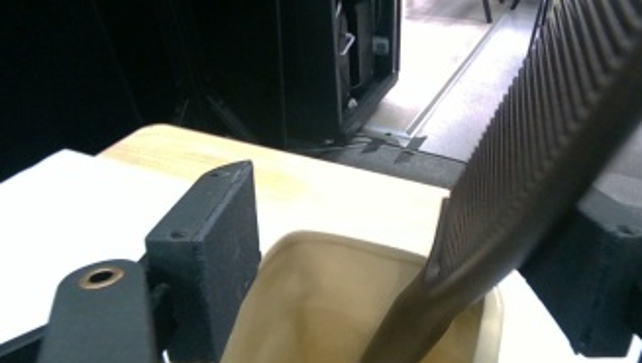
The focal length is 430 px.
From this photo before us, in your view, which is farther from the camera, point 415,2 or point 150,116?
point 415,2

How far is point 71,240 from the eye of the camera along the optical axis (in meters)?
0.329

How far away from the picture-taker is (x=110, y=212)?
353 millimetres

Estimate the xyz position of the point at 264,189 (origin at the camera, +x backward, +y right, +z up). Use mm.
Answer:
(-389, -50, -7)

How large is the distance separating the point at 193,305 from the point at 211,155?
1.254ft

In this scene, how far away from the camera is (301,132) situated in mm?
1519

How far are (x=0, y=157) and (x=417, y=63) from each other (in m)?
1.880

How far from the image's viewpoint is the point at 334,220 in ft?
1.139

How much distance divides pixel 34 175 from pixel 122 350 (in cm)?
41.5

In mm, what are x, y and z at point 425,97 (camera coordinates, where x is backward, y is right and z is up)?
(-1963, 484, 390)

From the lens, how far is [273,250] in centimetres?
14.8

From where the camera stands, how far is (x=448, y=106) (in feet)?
6.241

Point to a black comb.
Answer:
[568, 103]

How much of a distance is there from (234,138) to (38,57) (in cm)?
57.9

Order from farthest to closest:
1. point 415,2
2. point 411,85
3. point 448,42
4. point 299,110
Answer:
point 415,2, point 448,42, point 411,85, point 299,110

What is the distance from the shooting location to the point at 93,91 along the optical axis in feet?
3.726

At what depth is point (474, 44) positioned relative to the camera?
2.463 m

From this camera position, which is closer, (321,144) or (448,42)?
(321,144)
